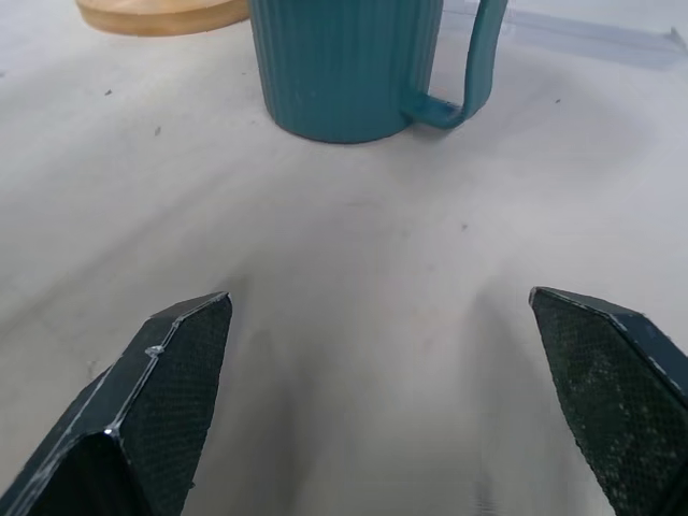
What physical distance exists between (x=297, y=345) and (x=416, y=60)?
0.110 m

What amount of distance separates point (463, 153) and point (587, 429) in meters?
0.108

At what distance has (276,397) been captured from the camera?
98 millimetres

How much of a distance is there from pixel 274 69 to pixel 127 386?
0.132m

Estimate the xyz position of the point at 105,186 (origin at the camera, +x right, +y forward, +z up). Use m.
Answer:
(-0.083, 0.151, 0.026)

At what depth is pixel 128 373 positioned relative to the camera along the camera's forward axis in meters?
0.064

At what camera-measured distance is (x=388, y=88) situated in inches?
6.04

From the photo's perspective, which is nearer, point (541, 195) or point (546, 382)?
point (546, 382)

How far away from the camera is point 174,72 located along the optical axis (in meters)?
0.208

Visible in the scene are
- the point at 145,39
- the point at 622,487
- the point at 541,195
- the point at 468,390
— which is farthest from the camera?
the point at 145,39

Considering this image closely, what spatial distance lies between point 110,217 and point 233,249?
0.046 metres

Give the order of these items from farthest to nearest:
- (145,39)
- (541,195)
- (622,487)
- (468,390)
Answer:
(145,39) > (541,195) > (468,390) > (622,487)

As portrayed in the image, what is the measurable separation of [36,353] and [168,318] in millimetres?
58

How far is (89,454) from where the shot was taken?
5.5cm

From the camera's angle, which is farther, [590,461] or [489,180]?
[489,180]

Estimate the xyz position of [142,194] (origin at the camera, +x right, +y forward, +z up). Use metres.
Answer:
(-0.068, 0.147, 0.022)

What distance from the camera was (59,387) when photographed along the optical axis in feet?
0.331

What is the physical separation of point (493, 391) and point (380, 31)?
0.372 feet

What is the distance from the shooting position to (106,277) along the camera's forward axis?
123 millimetres

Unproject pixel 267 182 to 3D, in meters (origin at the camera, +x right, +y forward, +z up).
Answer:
(-0.025, 0.150, 0.027)

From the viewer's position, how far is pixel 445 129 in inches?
6.21

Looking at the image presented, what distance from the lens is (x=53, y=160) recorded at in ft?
0.518
